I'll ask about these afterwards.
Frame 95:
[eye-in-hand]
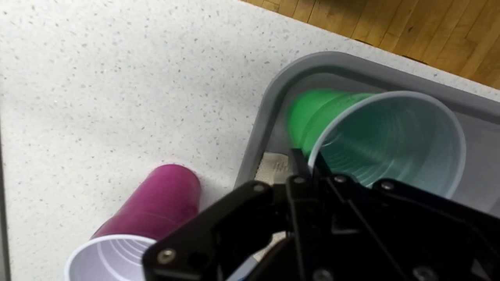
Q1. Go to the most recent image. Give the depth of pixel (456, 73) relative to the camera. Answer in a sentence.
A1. The camera sees pixel (456, 73) at a depth of 111.1 cm.

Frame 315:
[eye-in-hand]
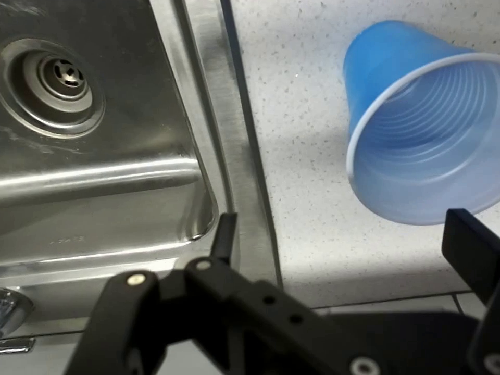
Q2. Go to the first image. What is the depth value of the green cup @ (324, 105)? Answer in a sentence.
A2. The green cup @ (324, 105) sits 18.6 cm from the camera.

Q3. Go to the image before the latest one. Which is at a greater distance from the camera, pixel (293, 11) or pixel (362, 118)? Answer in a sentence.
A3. Of pixel (293, 11) and pixel (362, 118), the one sitting further away is pixel (293, 11).

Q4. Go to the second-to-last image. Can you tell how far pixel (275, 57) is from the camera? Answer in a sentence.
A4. The depth at pixel (275, 57) is 25.4 cm.

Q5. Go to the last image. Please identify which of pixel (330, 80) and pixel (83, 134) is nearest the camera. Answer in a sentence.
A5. Comparing pixel (330, 80) with pixel (83, 134), the nearer to the camera is pixel (330, 80).

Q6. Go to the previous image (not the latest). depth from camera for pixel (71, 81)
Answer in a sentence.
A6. The depth of pixel (71, 81) is 26.2 cm.

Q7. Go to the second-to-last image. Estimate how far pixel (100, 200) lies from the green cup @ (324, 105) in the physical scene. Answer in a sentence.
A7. From the green cup @ (324, 105) to pixel (100, 200) it is 26.9 cm.

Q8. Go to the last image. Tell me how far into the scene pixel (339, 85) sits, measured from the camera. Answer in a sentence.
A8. Pixel (339, 85) sits 27.8 cm from the camera.

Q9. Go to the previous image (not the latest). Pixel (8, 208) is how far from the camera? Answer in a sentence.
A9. Judging by eye, pixel (8, 208) is 32.3 cm from the camera.

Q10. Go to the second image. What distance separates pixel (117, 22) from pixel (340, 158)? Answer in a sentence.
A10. The distance separating pixel (117, 22) and pixel (340, 158) is roughly 21.2 cm.

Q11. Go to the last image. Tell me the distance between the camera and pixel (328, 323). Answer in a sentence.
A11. Along the camera's viewing axis, pixel (328, 323) is 8.3 cm out.

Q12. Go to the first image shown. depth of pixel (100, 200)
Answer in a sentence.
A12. The distance from the camera to pixel (100, 200) is 32.0 cm.

